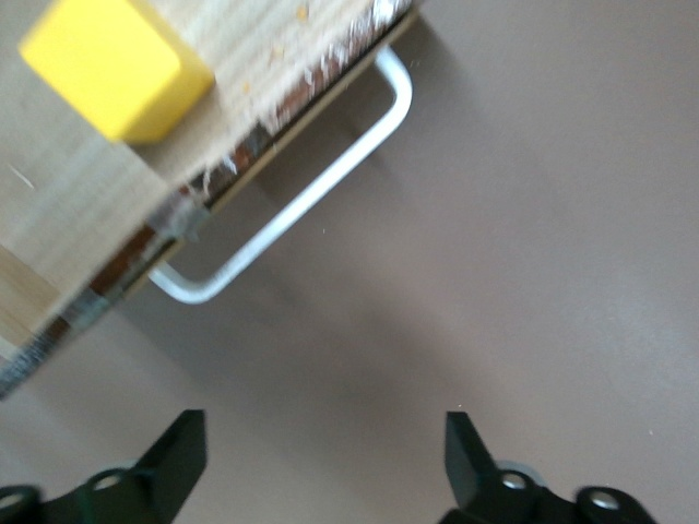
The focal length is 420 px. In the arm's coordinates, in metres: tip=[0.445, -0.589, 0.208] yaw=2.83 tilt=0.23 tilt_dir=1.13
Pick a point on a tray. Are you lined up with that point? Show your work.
Tray: pixel (64, 207)
Spot straight below the gripper: (347, 262)
Offset right in the picture ≈ -0.161 m
Offset up in the picture ≈ 0.069 m
Picture right, in the arm's axes = (cos(yaw), sin(yaw)) = (cos(2.83), sin(2.83)) = (-0.952, 0.307)
Picture up, in the arm's axes = (-sin(yaw), cos(yaw)) = (-0.307, -0.952)
Move = offset right × picture right + offset up × picture up = -0.161 × (-0.952, 0.307) + 0.069 × (-0.307, -0.952) = (0.132, -0.115) m
Target = tip + move = (0.445, -0.589) + (0.132, -0.115) = (0.577, -0.704) m
Length of the move = √(0.132² + (-0.115)²) = 0.175 m
Lined up (within 0.02 m)? 0.175 ≥ 0.02, so no
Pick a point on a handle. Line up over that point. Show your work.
Handle: pixel (300, 204)
Spot straight below the gripper: (347, 262)
Offset right in the picture ≈ -0.020 m
Offset up in the picture ≈ 0.070 m
Picture right, in the arm's axes = (cos(yaw), sin(yaw)) = (cos(2.83), sin(2.83)) = (-0.952, 0.307)
Picture up, in the arm's axes = (-sin(yaw), cos(yaw)) = (-0.307, -0.952)
Move = offset right × picture right + offset up × picture up = -0.020 × (-0.952, 0.307) + 0.070 × (-0.307, -0.952) = (-0.002, -0.073) m
Target = tip + move = (0.445, -0.589) + (-0.002, -0.073) = (0.443, -0.662) m
Length of the move = √((-0.002)² + (-0.073)²) = 0.073 m
Lined up to begin with (within 0.02 m)? 0.073 ≥ 0.02, so no
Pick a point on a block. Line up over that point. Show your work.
Block: pixel (108, 64)
Spot straight below the gripper: (347, 262)
Offset right in the picture ≈ -0.093 m
Offset up in the picture ≈ 0.137 m
Picture right, in the arm's axes = (cos(yaw), sin(yaw)) = (cos(2.83), sin(2.83)) = (-0.952, 0.307)
Picture up, in the arm's axes = (-sin(yaw), cos(yaw)) = (-0.307, -0.952)
Move = offset right × picture right + offset up × picture up = -0.093 × (-0.952, 0.307) + 0.137 × (-0.307, -0.952) = (0.046, -0.159) m
Target = tip + move = (0.445, -0.589) + (0.046, -0.159) = (0.491, -0.748) m
Length of the move = √(0.046² + (-0.159)²) = 0.166 m
Lined up to begin with (within 0.02 m)? 0.166 ≥ 0.02, so no
